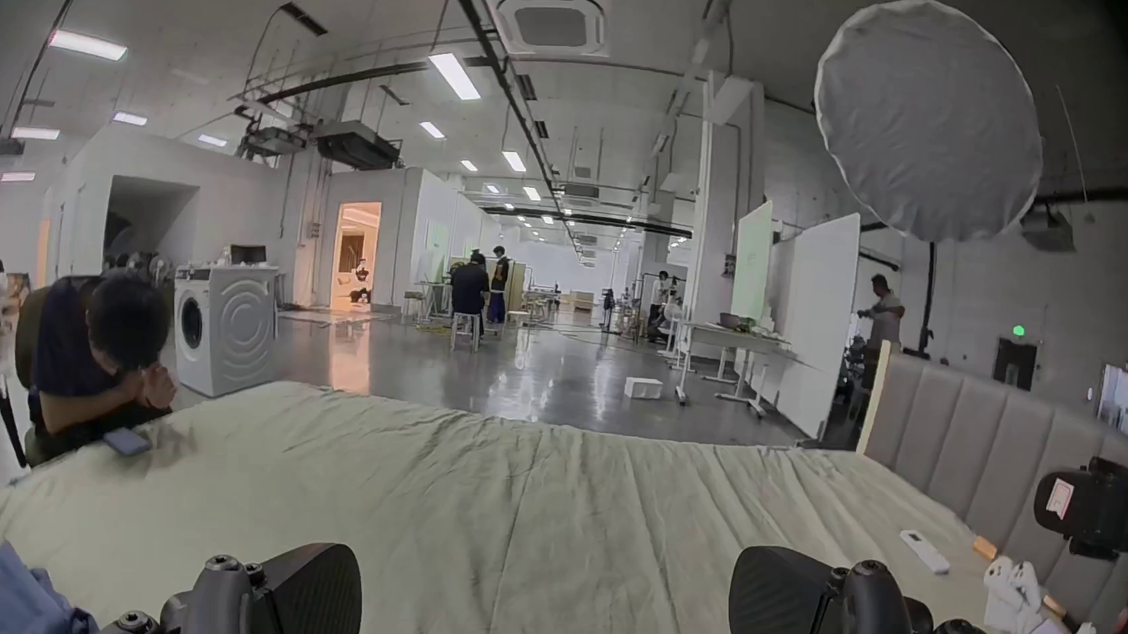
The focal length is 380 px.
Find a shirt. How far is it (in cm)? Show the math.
Pixel: (469, 281)
Endpoints: (470, 262), (470, 314)
Size in pixels = 314 - 262 = 52 px
Physical size ≈ 60.2 cm
Distance from the camera = focal length * physical size / size in pixels = 380 * 60.2 / 52 = 439.9 cm
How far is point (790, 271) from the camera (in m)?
3.22
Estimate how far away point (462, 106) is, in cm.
591.5
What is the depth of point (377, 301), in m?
6.80
